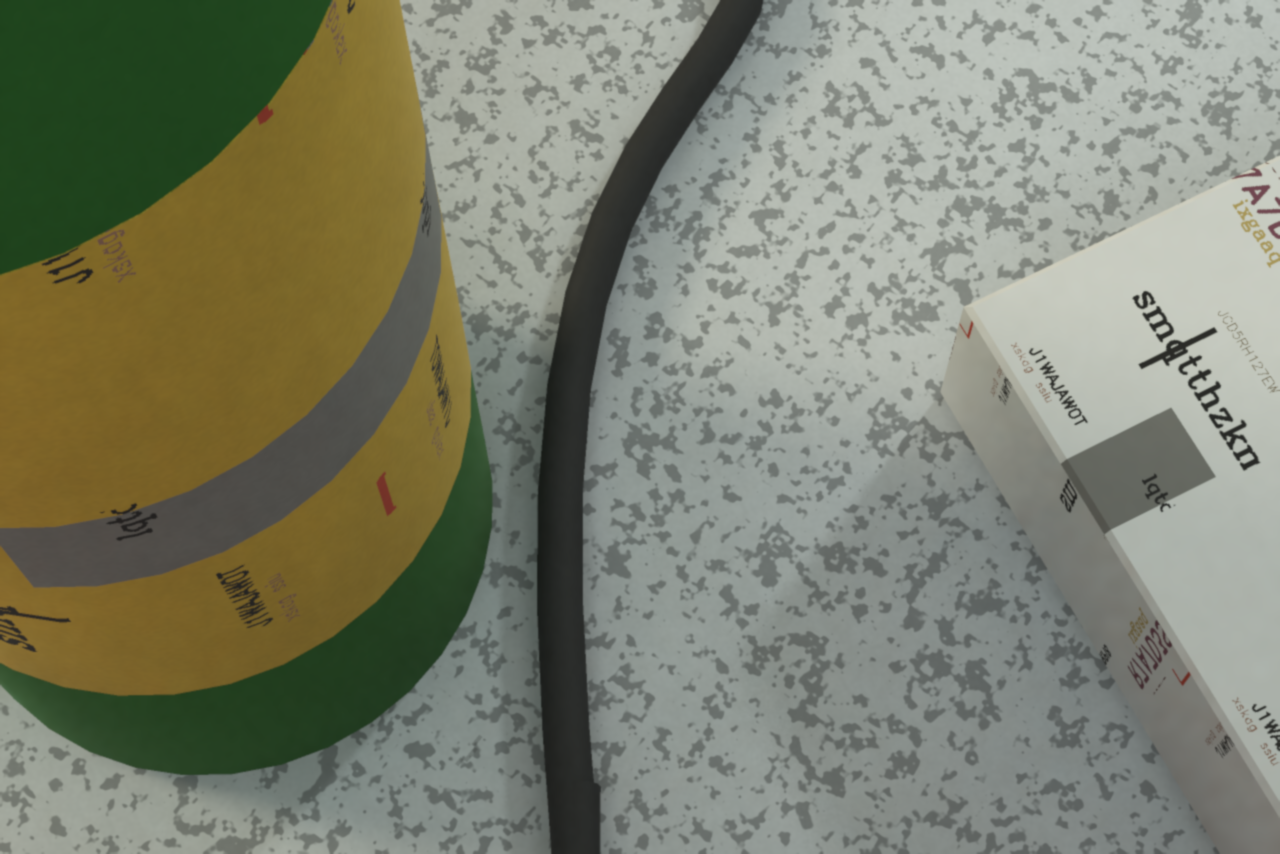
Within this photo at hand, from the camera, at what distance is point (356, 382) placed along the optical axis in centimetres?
23.5

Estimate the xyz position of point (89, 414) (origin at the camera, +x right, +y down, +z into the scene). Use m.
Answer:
(-0.047, -0.001, 0.204)

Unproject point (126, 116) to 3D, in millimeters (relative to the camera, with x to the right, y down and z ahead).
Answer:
(-37, -22, 169)

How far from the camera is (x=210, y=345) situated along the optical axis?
0.204 meters

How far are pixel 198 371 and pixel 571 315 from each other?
0.132m

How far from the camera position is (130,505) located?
0.736 feet

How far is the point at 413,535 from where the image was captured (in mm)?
281

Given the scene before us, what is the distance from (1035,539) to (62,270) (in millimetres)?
176

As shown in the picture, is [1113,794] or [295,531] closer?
[295,531]

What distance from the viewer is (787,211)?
348 millimetres

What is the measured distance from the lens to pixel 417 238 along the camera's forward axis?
238 millimetres

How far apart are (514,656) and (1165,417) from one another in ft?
0.303

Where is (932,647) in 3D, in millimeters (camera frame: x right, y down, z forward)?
(40, 30, 322)

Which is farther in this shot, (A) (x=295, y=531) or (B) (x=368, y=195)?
(A) (x=295, y=531)

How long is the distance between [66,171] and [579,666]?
0.158m

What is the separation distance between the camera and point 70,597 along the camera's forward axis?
0.805 ft

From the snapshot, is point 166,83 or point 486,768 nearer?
point 166,83

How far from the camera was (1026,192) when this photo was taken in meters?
0.348

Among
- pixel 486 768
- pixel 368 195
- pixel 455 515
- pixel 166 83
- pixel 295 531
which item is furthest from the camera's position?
pixel 486 768

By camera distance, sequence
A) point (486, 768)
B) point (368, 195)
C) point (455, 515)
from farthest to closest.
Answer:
1. point (486, 768)
2. point (455, 515)
3. point (368, 195)

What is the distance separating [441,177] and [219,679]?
0.100 m

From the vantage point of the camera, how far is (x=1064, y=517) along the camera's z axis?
0.309 meters

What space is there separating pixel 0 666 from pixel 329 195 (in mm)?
108
